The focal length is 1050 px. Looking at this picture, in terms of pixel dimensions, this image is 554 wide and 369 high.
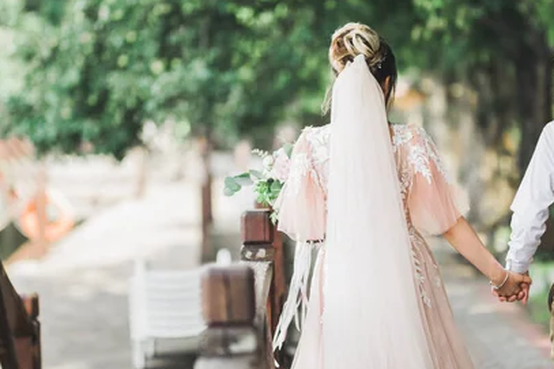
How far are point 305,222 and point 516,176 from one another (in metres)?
15.0

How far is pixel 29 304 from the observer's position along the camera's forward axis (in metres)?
6.49

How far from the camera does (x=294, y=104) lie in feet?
88.5

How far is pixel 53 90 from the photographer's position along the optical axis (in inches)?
577

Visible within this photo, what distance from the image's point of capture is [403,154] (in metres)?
4.37

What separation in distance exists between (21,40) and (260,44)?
3558mm

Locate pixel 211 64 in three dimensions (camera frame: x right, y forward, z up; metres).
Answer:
(-0.86, 13.79, 1.57)

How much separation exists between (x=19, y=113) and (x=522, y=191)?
12.2 meters

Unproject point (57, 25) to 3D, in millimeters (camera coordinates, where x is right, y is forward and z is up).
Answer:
(-3481, 16791, 2533)

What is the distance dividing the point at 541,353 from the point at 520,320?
78.8 inches

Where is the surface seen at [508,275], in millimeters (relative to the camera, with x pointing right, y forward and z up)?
(981, 4406, -387)

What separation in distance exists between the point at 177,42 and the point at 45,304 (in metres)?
4.23

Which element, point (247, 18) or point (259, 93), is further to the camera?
point (259, 93)

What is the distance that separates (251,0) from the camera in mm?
13409

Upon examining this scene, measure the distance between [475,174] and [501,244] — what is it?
10.3 ft

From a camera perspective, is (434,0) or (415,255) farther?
(434,0)

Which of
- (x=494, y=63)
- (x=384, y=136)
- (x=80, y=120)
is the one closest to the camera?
(x=384, y=136)

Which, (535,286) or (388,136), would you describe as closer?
(388,136)

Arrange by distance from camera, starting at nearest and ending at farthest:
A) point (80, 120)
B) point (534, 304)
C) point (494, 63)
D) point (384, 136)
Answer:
point (384, 136), point (534, 304), point (80, 120), point (494, 63)

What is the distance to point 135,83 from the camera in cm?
1381

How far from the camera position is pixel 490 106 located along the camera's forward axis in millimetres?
19846

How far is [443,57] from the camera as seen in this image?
1929 cm

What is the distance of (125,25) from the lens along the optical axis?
1375 cm
